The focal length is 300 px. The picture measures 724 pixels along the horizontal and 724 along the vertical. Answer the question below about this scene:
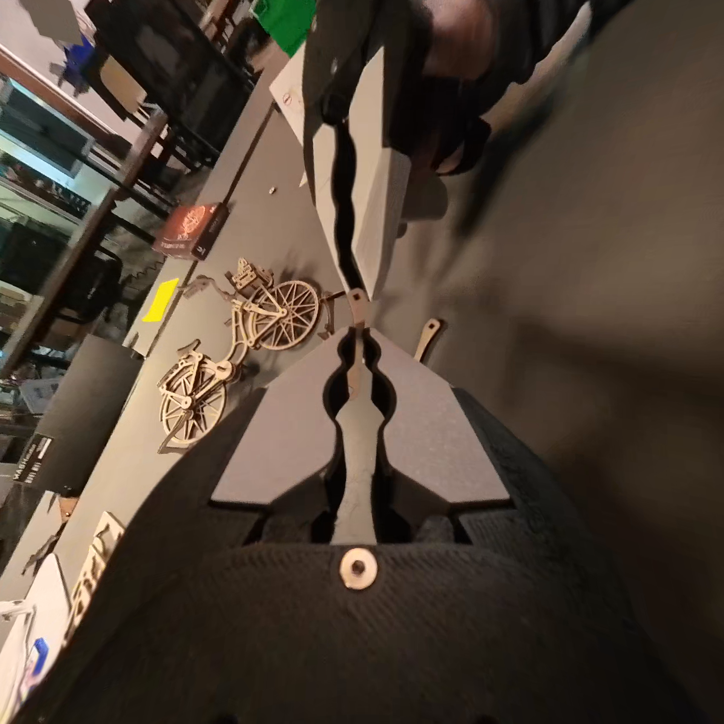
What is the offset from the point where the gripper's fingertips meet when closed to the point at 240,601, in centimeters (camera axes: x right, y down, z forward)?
(-1.9, 5.2, -10.6)

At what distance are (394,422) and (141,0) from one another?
2345 mm

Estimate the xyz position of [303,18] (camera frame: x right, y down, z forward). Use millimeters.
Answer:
(-71, -417, 368)

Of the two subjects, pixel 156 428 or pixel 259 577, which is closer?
pixel 259 577

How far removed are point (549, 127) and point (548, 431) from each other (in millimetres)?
185

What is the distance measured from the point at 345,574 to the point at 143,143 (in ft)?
8.719

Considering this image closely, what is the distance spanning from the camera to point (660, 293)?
0.125 metres

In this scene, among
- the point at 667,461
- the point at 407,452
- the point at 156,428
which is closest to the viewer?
the point at 407,452

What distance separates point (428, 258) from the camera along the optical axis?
8.09 inches

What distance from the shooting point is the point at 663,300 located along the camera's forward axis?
4.89 inches

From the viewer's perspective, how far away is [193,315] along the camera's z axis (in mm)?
415

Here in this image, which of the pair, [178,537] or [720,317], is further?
[720,317]

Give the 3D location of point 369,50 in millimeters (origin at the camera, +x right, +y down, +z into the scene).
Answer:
(3, -136, 132)

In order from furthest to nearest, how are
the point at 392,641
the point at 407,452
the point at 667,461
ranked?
the point at 667,461
the point at 407,452
the point at 392,641

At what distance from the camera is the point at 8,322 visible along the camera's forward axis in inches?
168.37

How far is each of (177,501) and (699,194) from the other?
0.718ft

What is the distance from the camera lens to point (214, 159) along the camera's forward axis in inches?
74.30

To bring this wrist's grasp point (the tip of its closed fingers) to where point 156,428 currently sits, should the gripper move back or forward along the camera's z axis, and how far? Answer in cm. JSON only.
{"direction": "forward", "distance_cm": 20.9}

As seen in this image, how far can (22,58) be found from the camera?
4027 millimetres

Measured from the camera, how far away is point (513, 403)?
14.4 cm

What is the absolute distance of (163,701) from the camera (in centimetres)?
3.8

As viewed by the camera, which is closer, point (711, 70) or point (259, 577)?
point (259, 577)

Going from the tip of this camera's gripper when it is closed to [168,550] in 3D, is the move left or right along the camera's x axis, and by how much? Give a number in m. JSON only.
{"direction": "left", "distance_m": 0.036}

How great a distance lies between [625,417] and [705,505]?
0.033 metres

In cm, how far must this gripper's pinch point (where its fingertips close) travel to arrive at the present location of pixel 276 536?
10.8

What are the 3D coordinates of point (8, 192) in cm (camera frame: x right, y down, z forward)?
(-476.7, -229.1, 409.6)

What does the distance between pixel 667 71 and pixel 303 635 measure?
273mm
